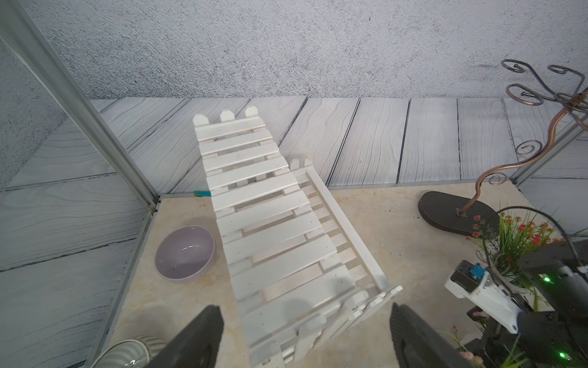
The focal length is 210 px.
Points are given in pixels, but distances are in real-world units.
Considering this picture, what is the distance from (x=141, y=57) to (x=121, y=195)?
0.300 meters

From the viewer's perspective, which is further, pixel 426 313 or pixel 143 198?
pixel 143 198

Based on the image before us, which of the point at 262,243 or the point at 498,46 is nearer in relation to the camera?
the point at 262,243

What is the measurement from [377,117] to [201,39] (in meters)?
0.392

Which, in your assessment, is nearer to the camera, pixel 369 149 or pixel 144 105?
pixel 144 105

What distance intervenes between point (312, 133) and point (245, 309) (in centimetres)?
41.1

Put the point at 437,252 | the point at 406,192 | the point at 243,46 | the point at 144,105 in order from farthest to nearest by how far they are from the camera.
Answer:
1. the point at 406,192
2. the point at 437,252
3. the point at 144,105
4. the point at 243,46

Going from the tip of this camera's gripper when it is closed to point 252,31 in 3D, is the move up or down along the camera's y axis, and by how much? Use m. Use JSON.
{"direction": "up", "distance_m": 0.307}

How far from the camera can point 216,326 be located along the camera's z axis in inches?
3.40

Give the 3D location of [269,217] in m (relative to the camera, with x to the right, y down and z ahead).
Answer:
(-0.034, 0.024, 0.223)

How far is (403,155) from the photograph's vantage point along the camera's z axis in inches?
23.38

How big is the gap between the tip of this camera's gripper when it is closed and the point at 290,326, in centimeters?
8.4

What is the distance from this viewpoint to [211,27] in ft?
1.107

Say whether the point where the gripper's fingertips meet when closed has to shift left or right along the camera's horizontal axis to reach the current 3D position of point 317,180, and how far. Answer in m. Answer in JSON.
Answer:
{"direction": "right", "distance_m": 0.037}

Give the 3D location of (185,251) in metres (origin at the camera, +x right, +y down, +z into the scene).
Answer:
(-0.257, 0.121, 0.458)

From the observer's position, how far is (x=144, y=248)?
0.474m

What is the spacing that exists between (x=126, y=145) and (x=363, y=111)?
0.549 meters

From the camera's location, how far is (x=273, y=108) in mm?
447

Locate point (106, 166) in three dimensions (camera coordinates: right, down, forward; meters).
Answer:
(-0.431, -0.056, 0.454)

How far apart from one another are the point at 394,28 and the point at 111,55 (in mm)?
494

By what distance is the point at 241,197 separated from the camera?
23.4 cm

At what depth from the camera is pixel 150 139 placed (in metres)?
0.464

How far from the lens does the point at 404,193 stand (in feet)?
2.039

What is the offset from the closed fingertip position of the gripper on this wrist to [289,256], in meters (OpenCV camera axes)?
(-0.011, 0.006, 0.103)

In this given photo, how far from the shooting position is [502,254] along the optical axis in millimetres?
404

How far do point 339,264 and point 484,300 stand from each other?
24.5 cm

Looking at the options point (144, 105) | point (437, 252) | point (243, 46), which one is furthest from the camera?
point (437, 252)
